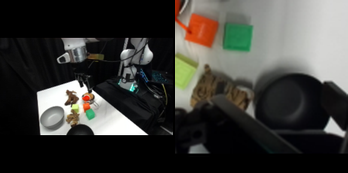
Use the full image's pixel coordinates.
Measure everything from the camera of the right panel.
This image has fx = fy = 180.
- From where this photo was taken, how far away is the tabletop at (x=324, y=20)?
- 44 centimetres
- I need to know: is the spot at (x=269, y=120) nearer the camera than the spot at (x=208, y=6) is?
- nope
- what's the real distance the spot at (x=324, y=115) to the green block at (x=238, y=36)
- 29 centimetres
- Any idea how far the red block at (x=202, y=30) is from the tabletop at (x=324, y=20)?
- 29 centimetres
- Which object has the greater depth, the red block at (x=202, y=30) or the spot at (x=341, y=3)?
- the spot at (x=341, y=3)
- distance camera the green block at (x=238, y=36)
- 37 centimetres
